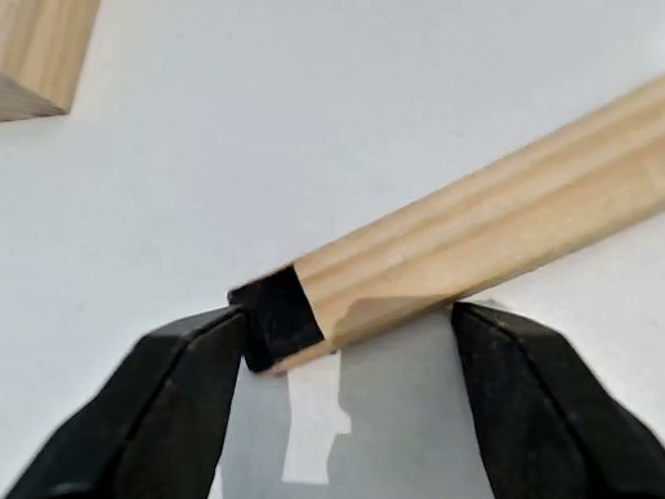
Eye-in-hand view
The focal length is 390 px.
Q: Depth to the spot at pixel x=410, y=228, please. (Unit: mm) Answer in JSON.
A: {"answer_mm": 101}
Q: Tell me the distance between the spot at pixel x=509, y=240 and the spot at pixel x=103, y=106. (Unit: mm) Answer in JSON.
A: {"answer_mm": 147}
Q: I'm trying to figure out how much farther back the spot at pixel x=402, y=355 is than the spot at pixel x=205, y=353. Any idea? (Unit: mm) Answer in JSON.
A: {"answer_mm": 21}
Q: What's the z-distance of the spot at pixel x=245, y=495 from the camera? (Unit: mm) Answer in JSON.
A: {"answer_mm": 96}
